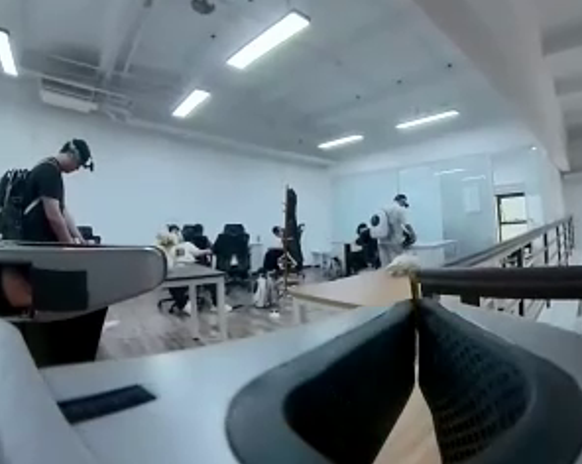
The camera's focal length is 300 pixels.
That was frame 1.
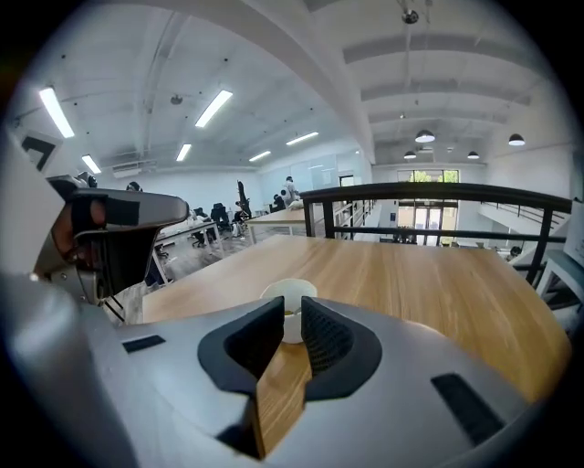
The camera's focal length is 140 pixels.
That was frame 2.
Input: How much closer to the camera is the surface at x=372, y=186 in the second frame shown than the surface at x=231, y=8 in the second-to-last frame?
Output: 258 cm
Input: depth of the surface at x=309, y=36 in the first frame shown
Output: 362 cm
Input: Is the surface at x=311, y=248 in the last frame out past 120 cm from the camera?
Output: no
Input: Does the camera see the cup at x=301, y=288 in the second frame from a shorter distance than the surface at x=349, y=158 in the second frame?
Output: yes
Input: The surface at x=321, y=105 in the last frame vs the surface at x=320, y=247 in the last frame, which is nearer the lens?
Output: the surface at x=320, y=247 in the last frame
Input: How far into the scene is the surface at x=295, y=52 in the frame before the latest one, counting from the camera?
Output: 406 cm
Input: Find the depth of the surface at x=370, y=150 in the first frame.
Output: 621 cm
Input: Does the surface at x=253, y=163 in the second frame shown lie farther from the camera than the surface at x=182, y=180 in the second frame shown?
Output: yes
